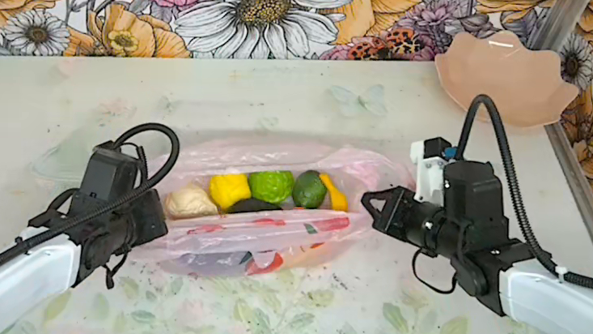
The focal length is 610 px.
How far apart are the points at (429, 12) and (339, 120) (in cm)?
27.4
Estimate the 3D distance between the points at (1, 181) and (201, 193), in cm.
36.1
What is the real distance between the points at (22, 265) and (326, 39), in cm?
83.8
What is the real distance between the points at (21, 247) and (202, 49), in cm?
73.8
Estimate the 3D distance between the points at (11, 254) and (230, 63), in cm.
76.6
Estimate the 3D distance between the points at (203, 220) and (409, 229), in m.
0.29
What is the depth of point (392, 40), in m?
1.24
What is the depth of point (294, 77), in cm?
123.1
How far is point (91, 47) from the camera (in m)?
1.25
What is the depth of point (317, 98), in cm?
119.0
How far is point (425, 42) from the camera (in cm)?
124.9
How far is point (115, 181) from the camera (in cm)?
72.1
